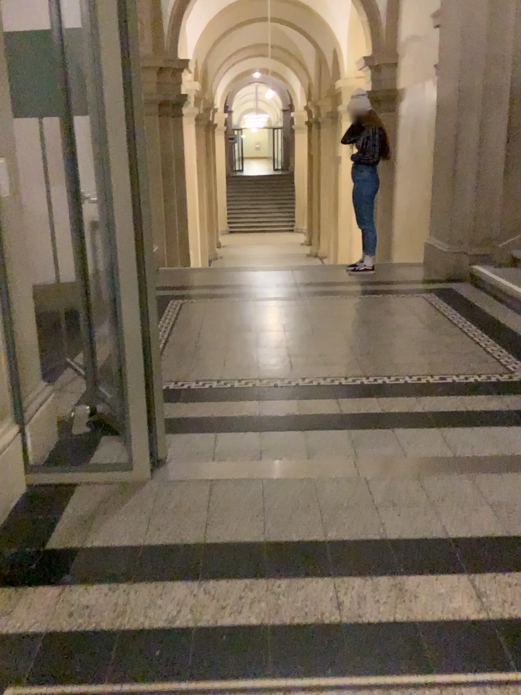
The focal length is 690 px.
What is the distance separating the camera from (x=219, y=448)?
2.97m

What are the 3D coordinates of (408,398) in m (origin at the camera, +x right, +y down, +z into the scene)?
(0.75, 0.26, 3.50)

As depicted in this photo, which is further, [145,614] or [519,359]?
[519,359]

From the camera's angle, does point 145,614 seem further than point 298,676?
Yes

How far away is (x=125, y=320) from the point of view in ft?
8.51

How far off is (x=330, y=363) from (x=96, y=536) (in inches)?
81.7

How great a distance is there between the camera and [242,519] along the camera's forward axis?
241 centimetres

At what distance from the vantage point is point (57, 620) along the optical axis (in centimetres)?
191

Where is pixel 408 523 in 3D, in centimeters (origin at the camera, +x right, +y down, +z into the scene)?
(51, 60, 237)

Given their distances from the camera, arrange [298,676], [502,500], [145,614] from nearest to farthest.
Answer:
1. [298,676]
2. [145,614]
3. [502,500]

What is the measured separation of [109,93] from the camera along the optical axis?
91.1 inches

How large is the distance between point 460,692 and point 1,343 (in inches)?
72.0

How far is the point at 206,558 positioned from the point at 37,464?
38.5 inches

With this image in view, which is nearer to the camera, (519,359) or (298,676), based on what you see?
(298,676)

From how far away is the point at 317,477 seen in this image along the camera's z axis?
2711mm

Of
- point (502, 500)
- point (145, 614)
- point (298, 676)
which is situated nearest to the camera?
point (298, 676)

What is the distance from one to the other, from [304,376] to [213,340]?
90 centimetres

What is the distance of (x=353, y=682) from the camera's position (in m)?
1.68

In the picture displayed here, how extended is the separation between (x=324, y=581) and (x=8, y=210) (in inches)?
66.6

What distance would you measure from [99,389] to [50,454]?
24.6 inches

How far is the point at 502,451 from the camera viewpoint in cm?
291

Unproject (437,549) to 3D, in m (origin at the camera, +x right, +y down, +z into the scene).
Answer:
(0.56, 0.64, 2.21)

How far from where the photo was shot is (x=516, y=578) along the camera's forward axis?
80.4 inches
